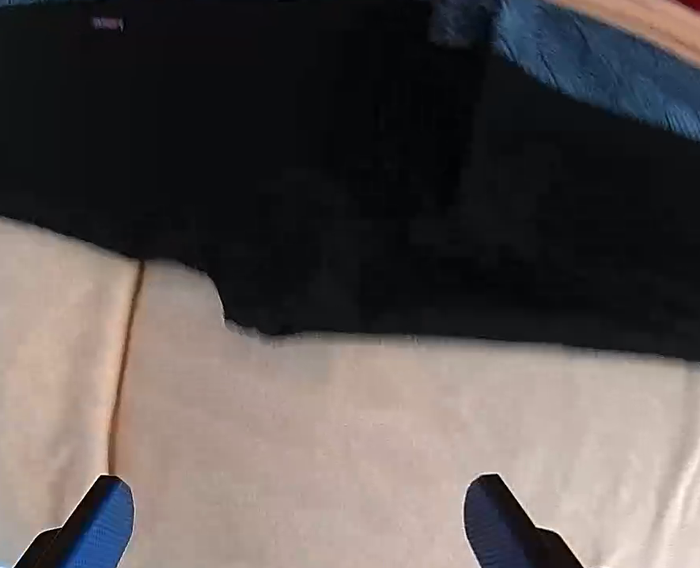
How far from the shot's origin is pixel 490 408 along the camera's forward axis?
0.22 metres

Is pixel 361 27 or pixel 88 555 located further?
pixel 361 27

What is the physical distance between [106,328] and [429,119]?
188mm

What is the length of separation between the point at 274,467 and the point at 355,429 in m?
0.04

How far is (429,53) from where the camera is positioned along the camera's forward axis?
0.22 metres

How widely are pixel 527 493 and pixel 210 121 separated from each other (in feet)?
0.79

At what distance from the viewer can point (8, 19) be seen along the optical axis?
232 millimetres

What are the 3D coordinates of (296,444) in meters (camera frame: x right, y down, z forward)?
(-0.024, 0.074, 0.215)

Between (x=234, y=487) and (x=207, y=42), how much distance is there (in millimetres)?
227

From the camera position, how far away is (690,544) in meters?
0.21

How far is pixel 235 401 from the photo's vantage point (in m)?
0.21

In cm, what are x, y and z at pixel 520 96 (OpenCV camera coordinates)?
(8.5, -9.4, 21.7)

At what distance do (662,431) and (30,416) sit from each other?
0.34m

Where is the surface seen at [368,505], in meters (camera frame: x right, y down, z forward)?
(0.010, 0.106, 0.216)

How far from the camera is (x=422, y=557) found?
0.708 feet

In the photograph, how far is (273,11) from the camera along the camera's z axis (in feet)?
0.74

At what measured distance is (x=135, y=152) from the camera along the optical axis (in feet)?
0.72

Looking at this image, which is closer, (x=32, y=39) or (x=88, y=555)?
(x=88, y=555)

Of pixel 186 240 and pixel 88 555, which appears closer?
pixel 88 555

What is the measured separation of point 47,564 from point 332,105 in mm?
210

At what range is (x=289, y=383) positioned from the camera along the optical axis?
0.710 feet
